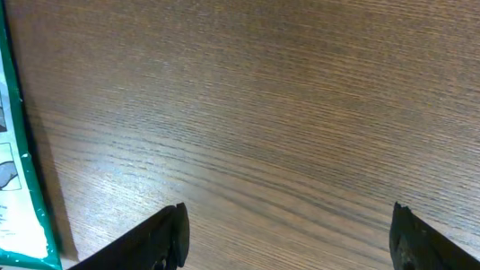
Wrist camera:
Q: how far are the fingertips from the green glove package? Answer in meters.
0.276 metres away.
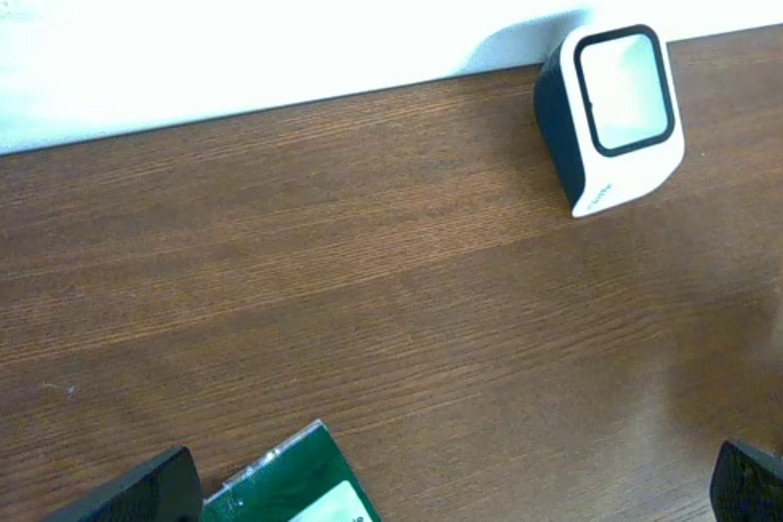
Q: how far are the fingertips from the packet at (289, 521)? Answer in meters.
0.291 metres away.
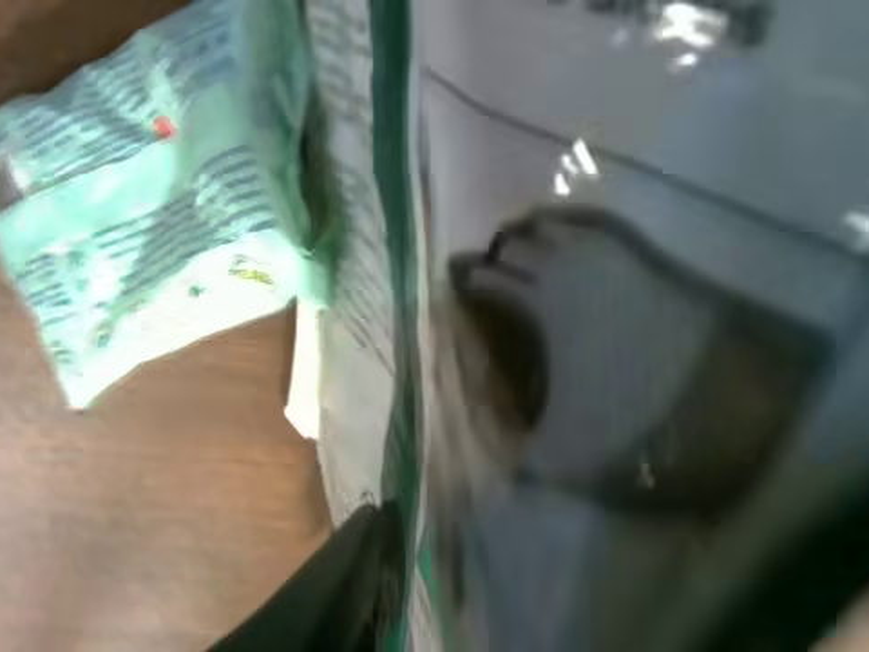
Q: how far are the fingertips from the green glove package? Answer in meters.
0.139 metres away.
